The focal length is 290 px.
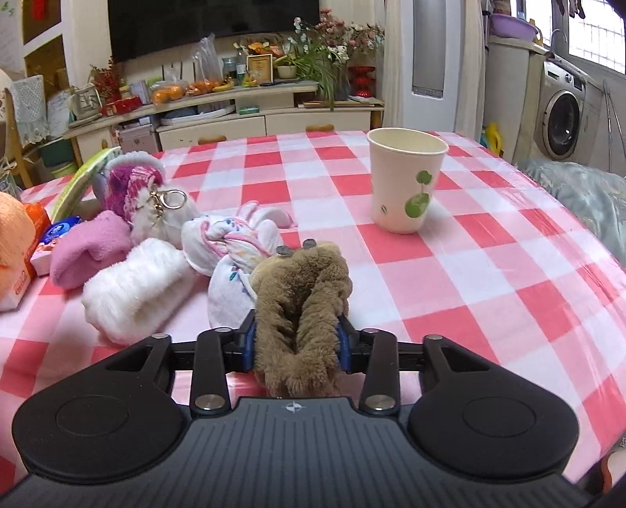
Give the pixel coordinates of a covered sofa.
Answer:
(587, 195)

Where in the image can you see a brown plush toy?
[309,281]

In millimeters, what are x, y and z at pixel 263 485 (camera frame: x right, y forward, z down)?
(-6, 37, 41)

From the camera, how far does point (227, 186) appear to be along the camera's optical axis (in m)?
0.375

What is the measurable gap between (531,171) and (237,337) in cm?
74.0

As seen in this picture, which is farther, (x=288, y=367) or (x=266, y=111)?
(x=266, y=111)

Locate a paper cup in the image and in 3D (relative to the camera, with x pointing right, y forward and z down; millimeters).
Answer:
[405,184], at (93, 235, -54)

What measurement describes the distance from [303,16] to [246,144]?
1154 millimetres

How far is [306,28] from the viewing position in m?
1.144

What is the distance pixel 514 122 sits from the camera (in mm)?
1183

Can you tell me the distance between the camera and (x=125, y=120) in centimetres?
113.9

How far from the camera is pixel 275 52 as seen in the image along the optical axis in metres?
1.235

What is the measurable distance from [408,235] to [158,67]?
162.3cm

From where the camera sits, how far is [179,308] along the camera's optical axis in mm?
207

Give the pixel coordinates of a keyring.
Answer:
[158,218]

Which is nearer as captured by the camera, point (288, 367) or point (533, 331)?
point (288, 367)

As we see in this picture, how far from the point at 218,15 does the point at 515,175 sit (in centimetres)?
147.8

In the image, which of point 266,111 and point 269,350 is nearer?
point 269,350

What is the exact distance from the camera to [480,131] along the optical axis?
1.098 m

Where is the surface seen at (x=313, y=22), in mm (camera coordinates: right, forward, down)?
(79, 1146, -1133)

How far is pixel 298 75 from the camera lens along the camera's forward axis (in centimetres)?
124.7
